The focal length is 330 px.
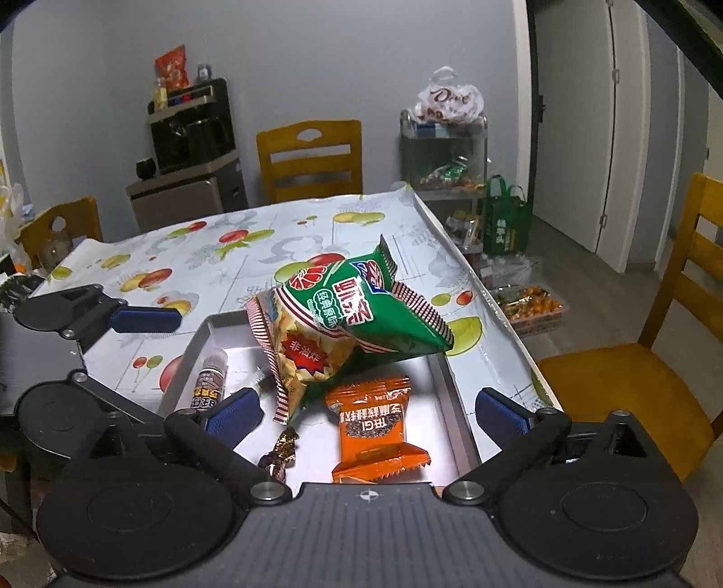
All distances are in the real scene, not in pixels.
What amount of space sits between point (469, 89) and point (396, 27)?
42.9 cm

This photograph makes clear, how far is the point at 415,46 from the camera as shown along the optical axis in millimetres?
1092

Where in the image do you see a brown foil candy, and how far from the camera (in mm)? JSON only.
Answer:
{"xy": [280, 452], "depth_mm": 181}

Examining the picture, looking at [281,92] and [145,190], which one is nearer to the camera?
[145,190]

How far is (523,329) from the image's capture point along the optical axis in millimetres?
1328

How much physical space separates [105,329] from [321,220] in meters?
0.432

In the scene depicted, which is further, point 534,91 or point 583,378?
point 534,91

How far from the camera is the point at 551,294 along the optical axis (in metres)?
1.413

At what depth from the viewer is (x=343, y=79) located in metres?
1.168

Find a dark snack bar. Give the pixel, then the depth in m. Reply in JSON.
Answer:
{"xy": [210, 380], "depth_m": 0.229}

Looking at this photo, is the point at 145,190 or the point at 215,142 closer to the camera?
the point at 145,190

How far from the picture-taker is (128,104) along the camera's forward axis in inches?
42.81

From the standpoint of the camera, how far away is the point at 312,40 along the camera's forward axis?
3.470 feet

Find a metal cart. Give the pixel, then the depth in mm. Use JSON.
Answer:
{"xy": [445, 149], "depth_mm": 1293}

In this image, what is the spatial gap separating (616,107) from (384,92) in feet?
4.928

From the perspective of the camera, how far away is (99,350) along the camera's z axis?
30.5 cm

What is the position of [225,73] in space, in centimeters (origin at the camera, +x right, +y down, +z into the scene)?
(-62.8, -102.4, 109.7)

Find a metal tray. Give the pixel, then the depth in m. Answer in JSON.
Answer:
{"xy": [457, 398], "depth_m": 0.184}

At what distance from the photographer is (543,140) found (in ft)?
7.047

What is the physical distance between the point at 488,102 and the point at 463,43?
0.303 m

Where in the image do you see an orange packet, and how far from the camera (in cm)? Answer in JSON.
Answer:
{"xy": [375, 430], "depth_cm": 18.4}

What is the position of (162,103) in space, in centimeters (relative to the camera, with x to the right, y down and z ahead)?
(-87.5, -86.6, 102.0)
